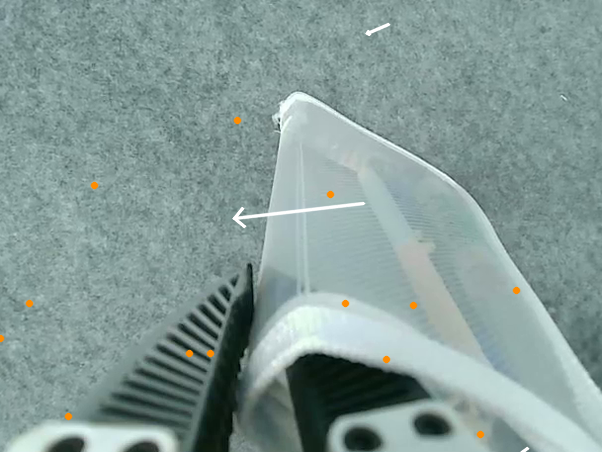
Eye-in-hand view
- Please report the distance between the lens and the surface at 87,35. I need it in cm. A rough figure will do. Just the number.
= 27
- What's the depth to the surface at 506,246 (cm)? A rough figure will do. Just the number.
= 30
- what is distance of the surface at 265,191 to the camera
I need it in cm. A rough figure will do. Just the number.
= 28
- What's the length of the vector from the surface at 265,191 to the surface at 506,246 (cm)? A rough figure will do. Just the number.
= 16
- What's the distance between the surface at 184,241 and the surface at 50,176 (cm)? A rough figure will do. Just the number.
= 9
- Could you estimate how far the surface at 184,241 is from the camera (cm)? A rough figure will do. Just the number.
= 27
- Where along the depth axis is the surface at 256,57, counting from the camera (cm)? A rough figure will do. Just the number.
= 28
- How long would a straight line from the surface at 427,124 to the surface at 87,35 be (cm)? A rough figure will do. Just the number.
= 22
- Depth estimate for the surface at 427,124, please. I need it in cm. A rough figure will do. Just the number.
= 30
